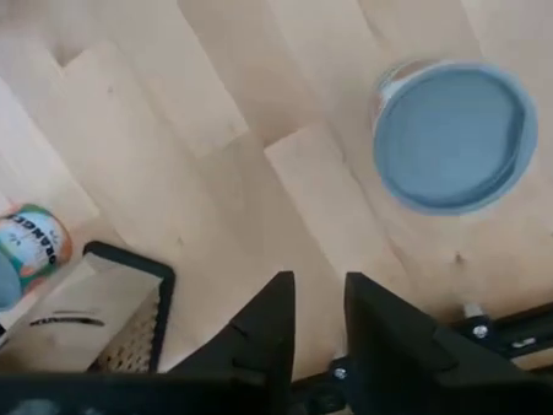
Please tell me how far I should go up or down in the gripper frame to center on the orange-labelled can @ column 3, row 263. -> The up/down move of the end effector in its own frame that lines it up with the orange-labelled can @ column 3, row 263 is 6.5 cm down.
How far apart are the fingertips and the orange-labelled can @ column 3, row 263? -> The distance from the fingertips to the orange-labelled can @ column 3, row 263 is 25.9 cm.
